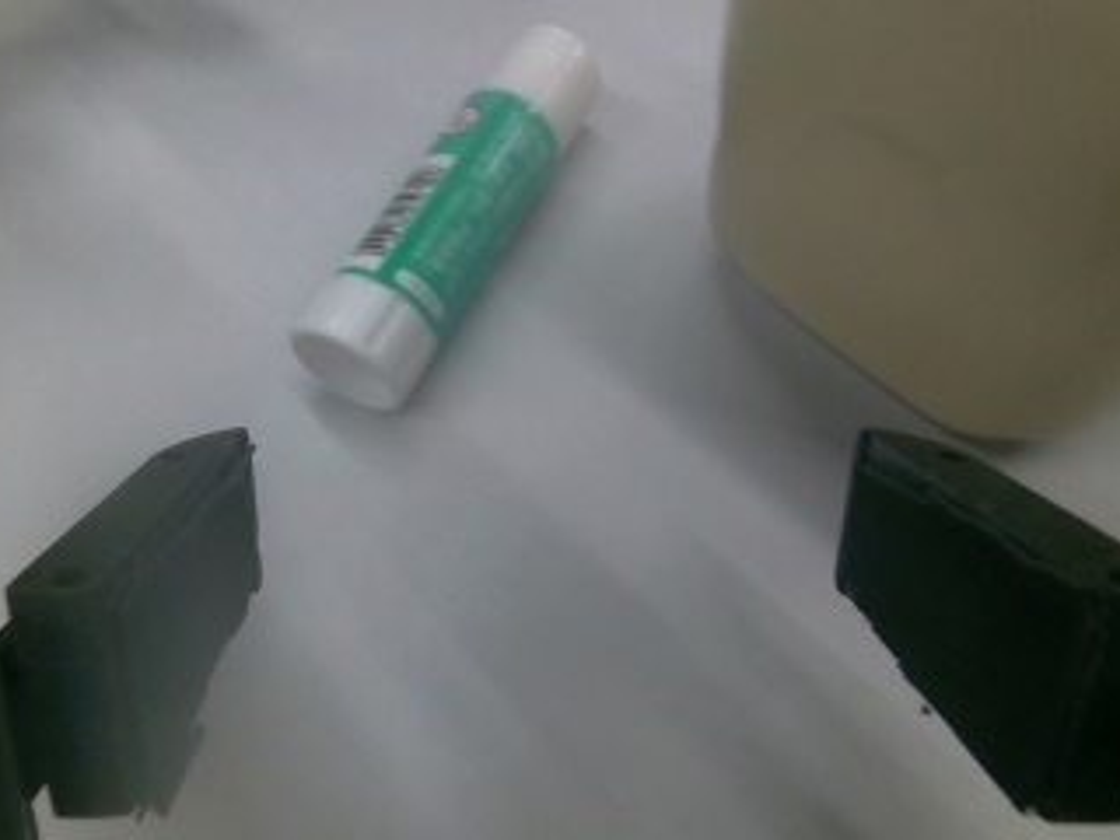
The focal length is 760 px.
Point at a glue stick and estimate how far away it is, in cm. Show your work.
Pixel: (383, 313)
Endpoints: (407, 180), (501, 247)
Apparent size = sqrt((501 - 407)^2 + (247 - 180)^2) = 115 px
Actual size ≈ 2.3 cm
Distance from the camera = focal length * actual size / apparent size = 760 * 2.3 / 115 = 15.2 cm
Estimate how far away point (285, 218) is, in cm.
19.1
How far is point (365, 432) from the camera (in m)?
0.15
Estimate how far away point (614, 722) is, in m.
0.12
